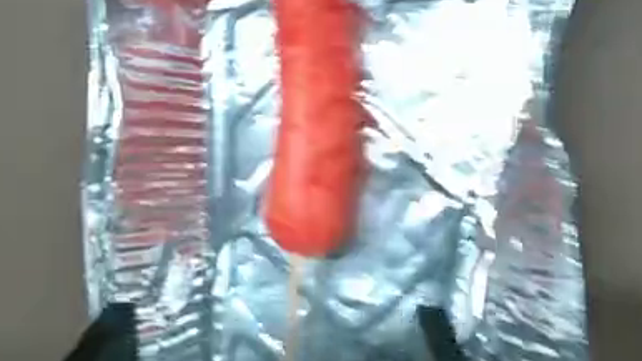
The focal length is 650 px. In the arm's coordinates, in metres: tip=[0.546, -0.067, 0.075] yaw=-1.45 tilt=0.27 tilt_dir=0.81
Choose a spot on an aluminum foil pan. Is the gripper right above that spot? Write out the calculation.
Aluminum foil pan: pixel (163, 162)
Where the gripper would land: (324, 282)
Gap right in the picture ≈ -0.053 m
Gap up in the picture ≈ 0.041 m
Picture right, in the arm's axes = (cos(yaw), sin(yaw)) = (cos(-1.45), sin(-1.45)) = (0.121, -0.993)
Picture up, in the arm's axes = (-sin(yaw), cos(yaw)) = (0.993, 0.121)
Move = gap right × picture right + gap up × picture up = -0.053 × (0.121, -0.993) + 0.041 × (0.993, 0.121) = (0.034, 0.058) m
Target = tip + move = (0.546, -0.067) + (0.034, 0.058) = (0.580, -0.009) m
Length of the move = √(0.034² + 0.058²) = 0.067 m
Lined up (within 0.02 m)? 0.067 ≥ 0.02, so no
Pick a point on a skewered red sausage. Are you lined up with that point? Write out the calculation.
Skewered red sausage: pixel (318, 112)
Where the gripper would land: (324, 282)
Gap right in the picture ≈ -0.001 m
Gap up in the picture ≈ 0.058 m
Picture right, in the arm's axes = (cos(yaw), sin(yaw)) = (cos(-1.45), sin(-1.45)) = (0.121, -0.993)
Picture up, in the arm's axes = (-sin(yaw), cos(yaw)) = (0.993, 0.121)
Move = gap right × picture right + gap up × picture up = -0.001 × (0.121, -0.993) + 0.058 × (0.993, 0.121) = (0.057, 0.008) m
Target = tip + move = (0.546, -0.067) + (0.057, 0.008) = (0.603, -0.059) m
Length of the move = √(0.057² + 0.008²) = 0.058 m
Lined up (within 0.02 m)? 0.058 ≥ 0.02, so no
